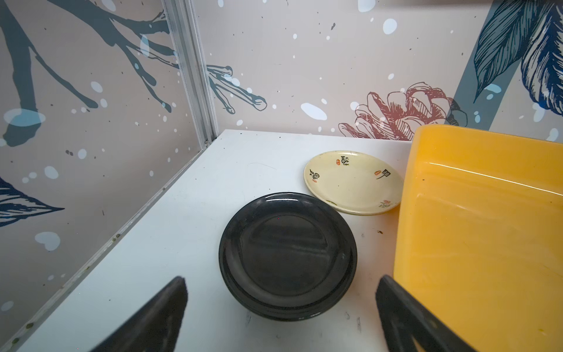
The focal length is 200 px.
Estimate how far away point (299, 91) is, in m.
0.448
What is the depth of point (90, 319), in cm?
18.2
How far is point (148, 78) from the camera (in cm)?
35.3
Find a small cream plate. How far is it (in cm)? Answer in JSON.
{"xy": [349, 179], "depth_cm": 33.1}
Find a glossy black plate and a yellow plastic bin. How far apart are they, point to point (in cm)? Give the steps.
Glossy black plate: at (288, 252), depth ~ 22.7 cm
Yellow plastic bin: at (479, 253), depth ~ 21.6 cm
Offset across the image ~ 20.9 cm
Depth offset = 22.7 - 21.6 = 1.1 cm
Distance = sqrt(offset across the image**2 + depth offset**2) = sqrt(20.9**2 + 1.1**2) = 20.9 cm
